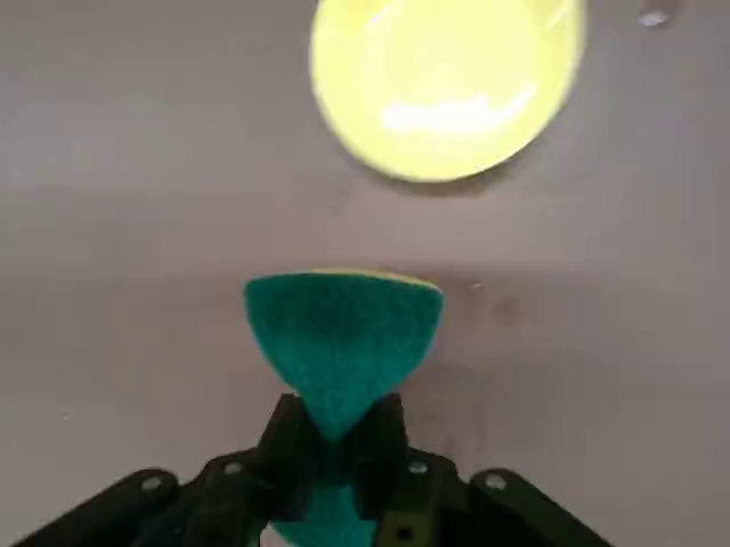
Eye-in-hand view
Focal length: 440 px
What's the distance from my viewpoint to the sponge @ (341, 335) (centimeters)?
13.0
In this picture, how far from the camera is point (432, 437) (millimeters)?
277
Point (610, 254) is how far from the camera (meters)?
0.239
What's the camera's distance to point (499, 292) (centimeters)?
25.4
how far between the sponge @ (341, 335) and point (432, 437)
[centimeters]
17.6
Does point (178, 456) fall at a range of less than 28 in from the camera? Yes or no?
Yes.
